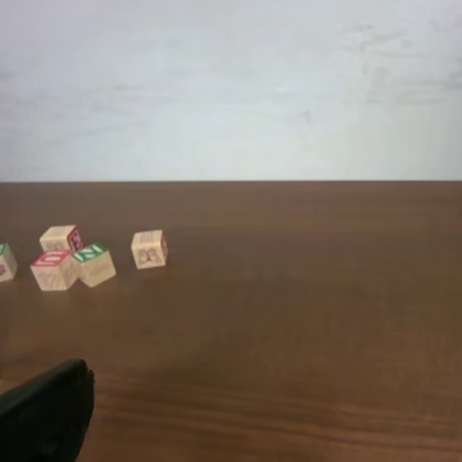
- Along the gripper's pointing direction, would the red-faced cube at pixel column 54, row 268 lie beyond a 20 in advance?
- No.
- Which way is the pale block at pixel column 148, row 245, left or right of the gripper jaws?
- Left.
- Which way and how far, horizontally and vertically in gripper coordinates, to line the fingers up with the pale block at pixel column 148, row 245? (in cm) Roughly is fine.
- Left by 15 cm, down by 12 cm.
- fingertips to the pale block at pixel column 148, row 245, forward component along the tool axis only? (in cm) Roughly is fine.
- 32 cm.
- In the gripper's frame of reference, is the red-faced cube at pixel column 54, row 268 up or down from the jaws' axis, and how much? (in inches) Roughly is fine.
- Down by 5 in.
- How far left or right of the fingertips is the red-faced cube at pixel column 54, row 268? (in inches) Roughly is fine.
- Left by 9 in.
